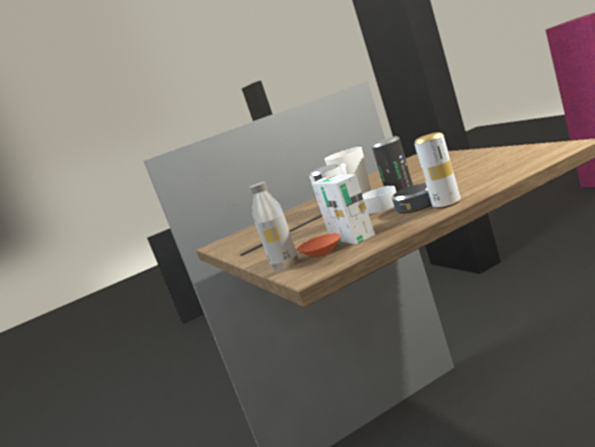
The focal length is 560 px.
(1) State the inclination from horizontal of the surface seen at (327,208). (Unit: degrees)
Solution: 90 deg
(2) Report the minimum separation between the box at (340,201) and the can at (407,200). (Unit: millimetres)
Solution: 97 millimetres
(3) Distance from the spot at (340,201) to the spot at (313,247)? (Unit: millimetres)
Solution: 110 millimetres
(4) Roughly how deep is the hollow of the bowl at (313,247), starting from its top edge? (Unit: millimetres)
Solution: 19 millimetres
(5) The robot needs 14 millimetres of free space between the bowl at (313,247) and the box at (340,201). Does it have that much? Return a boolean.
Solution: false
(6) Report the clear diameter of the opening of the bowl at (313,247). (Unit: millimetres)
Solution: 81 millimetres
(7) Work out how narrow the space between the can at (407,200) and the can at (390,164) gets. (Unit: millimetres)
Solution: 117 millimetres
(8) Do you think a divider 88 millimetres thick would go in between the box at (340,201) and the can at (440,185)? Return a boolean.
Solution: true
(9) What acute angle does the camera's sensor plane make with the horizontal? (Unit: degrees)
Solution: 78 deg
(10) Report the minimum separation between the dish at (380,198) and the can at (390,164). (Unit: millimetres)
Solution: 48 millimetres
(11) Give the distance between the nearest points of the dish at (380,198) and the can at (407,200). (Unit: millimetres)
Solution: 26 millimetres
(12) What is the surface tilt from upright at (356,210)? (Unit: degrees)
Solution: 0 deg
